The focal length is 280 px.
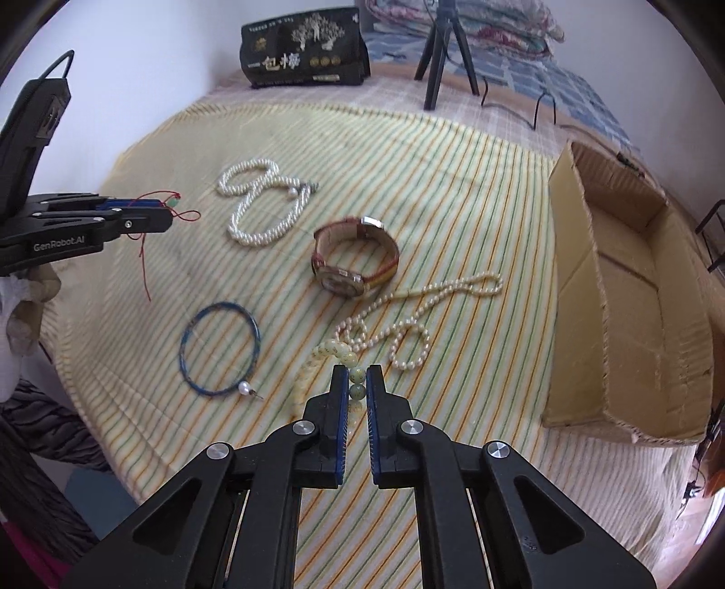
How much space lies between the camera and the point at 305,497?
0.13 metres

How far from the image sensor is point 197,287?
0.661 feet

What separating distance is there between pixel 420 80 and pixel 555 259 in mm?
397

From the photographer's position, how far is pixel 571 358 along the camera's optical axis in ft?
0.42

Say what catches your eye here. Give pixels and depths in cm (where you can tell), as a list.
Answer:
- thin pearl strand [408,317]
- pale yellow bead bracelet [317,358]
- red-strapped watch [356,261]: 19.9 cm
- blue wire bangle [220,349]
- open cardboard box [630,299]

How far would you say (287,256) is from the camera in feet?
0.67

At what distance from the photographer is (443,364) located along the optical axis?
163mm

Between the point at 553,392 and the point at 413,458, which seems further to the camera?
the point at 553,392

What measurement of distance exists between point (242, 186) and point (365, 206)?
0.421 ft

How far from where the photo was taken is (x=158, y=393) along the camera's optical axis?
6.43 inches

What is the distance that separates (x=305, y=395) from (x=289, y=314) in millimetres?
56

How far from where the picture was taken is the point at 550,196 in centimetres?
21.6

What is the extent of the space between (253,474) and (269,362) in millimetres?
113

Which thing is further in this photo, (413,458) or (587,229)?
(587,229)

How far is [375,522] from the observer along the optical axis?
0.12 m

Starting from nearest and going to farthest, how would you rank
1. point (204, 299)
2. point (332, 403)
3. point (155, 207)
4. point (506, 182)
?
1. point (332, 403)
2. point (155, 207)
3. point (204, 299)
4. point (506, 182)

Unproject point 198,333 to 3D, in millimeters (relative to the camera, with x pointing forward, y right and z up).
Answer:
(184, -119, -24)

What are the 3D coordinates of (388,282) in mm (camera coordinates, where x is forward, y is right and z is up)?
(190, 21, 13)
